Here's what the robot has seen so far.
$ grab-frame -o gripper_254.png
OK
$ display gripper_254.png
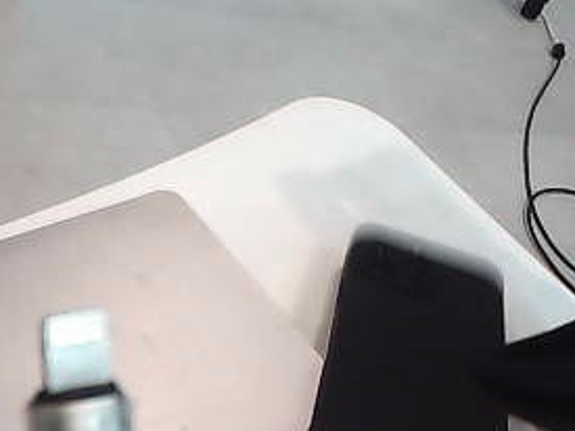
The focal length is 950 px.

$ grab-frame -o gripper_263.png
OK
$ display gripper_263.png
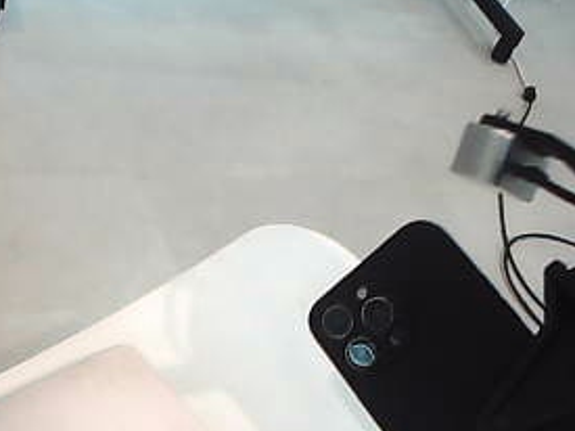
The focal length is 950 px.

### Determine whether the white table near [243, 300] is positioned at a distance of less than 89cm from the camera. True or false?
True

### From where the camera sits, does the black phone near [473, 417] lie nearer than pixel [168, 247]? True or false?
True

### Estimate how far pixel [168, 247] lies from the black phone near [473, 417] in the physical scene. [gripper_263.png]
116.2cm

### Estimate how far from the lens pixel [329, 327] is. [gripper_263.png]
47.8cm

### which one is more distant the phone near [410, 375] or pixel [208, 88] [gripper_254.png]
Pixel [208, 88]

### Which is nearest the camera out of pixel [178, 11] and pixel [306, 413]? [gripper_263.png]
Pixel [306, 413]

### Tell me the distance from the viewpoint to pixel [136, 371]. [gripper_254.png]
38.0cm

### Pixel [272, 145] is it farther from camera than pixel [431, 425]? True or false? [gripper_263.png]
True

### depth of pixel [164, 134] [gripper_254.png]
159.8cm

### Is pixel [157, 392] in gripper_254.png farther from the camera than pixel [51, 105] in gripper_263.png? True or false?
False

